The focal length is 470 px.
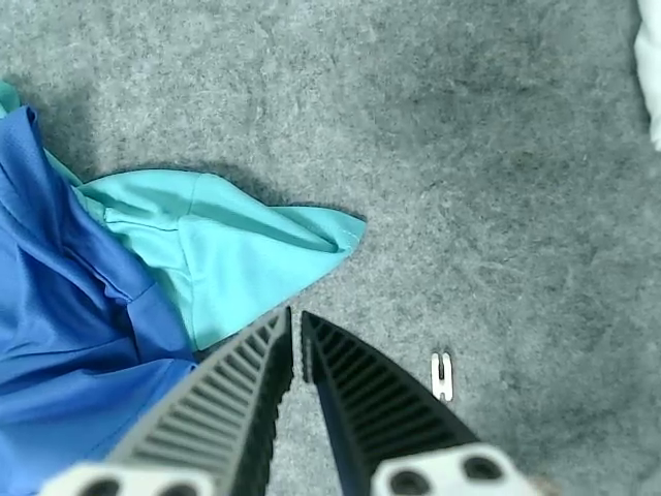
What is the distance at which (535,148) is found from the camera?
21.8 cm

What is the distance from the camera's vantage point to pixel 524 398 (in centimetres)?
23.4

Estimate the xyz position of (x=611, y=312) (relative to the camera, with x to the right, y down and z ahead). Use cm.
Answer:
(13.5, 3.0, 22.4)

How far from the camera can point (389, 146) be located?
0.225 m

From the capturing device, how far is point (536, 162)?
0.716ft

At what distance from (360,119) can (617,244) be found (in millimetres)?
134

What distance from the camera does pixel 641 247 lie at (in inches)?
8.58

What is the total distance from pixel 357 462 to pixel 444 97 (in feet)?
0.603

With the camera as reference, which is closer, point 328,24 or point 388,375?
point 388,375

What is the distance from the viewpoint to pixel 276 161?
0.232 metres

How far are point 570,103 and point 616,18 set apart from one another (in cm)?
4.1

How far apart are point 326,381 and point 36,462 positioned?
157mm

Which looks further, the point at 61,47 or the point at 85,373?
the point at 61,47

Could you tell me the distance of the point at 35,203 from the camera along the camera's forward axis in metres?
0.206

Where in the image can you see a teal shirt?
(222, 237)

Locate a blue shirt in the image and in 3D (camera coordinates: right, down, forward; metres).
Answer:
[62,340], at (-0.116, 0.040, 0.205)

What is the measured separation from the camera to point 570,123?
21.4 cm

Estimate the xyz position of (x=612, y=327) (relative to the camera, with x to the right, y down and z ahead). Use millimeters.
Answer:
(137, 37, 225)
